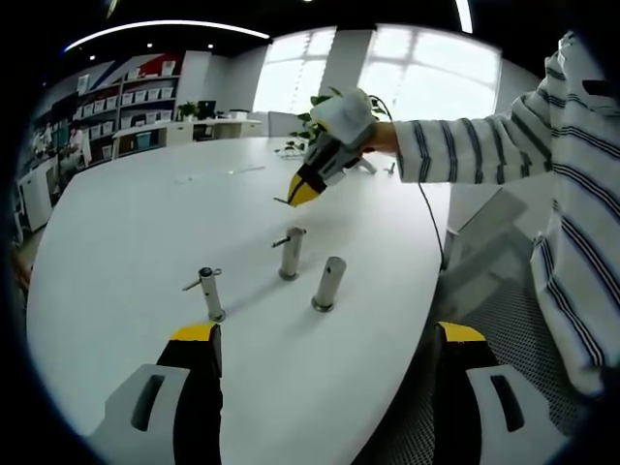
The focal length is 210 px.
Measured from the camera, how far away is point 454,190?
6.366 feet

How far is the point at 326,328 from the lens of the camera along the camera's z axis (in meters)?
0.201

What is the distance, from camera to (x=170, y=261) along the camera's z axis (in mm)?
215

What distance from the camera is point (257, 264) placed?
0.844 ft

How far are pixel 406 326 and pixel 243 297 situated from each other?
0.643 ft

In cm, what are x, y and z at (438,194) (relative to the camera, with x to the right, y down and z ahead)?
(61.1, -22.7, 95.6)

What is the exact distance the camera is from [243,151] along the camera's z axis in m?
0.771

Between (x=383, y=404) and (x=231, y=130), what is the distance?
370.3 cm

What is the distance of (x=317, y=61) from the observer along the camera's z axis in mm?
2423

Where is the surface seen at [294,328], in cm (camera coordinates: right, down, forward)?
(-3.0, 9.4, 19.3)

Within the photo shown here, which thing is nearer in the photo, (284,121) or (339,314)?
(339,314)

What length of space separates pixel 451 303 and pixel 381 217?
266 millimetres

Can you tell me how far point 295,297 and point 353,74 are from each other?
301.4cm

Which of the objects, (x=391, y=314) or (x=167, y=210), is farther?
(x=167, y=210)

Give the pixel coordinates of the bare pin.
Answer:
[329, 284]

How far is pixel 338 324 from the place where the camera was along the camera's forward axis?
8.26 inches

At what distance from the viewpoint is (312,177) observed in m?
0.302

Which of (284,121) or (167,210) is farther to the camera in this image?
(284,121)
